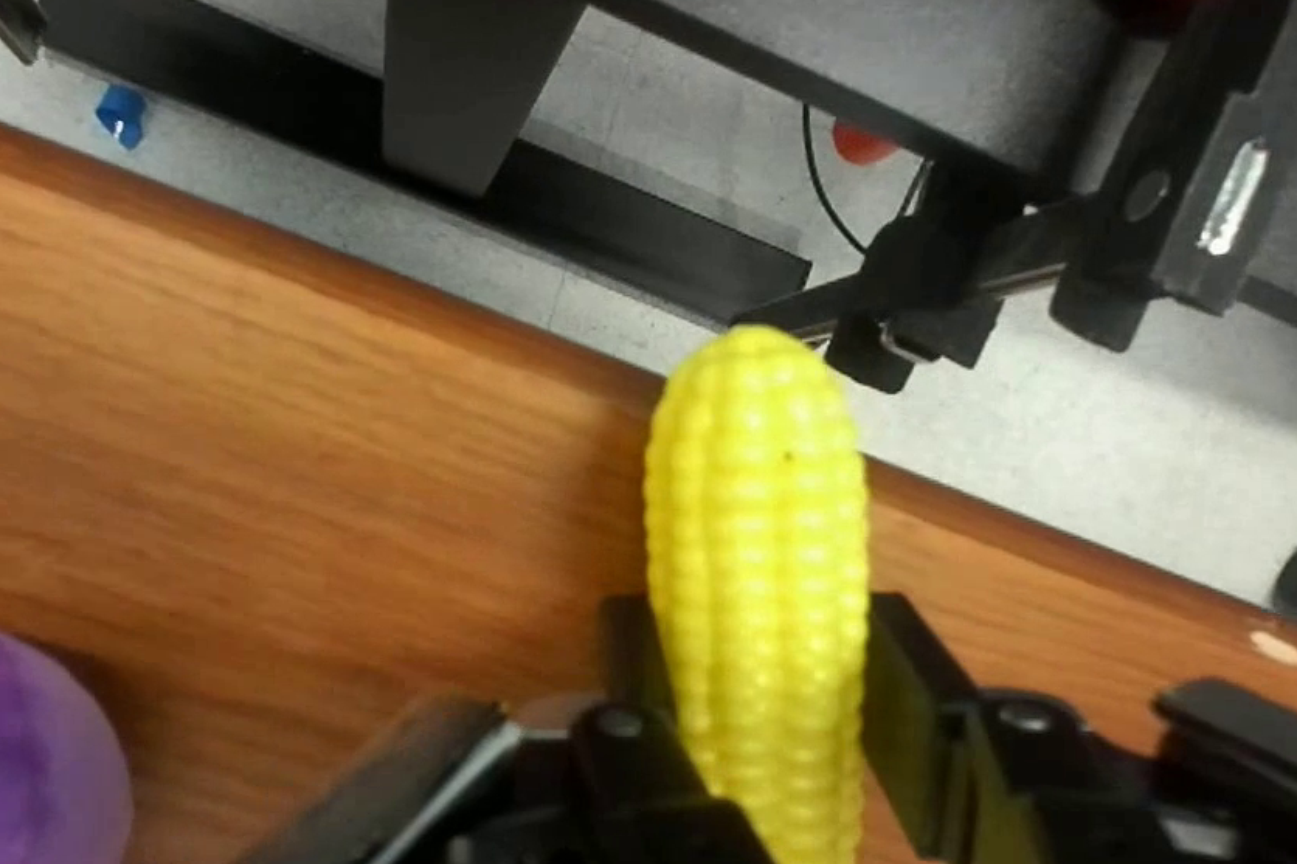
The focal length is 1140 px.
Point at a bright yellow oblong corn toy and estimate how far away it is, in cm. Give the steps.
Pixel: (756, 494)
Edges: (659, 625), (866, 621)
Size in the image = √((866 − 659)² + (625 − 621)²) = 207 px
True size ≈ 2.9 cm
Distance = focal length × true size ÷ size in the image = 1140 × 2.9 ÷ 207 = 16.0 cm
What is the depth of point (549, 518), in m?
0.184
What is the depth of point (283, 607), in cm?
18.0
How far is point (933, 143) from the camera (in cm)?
22.8
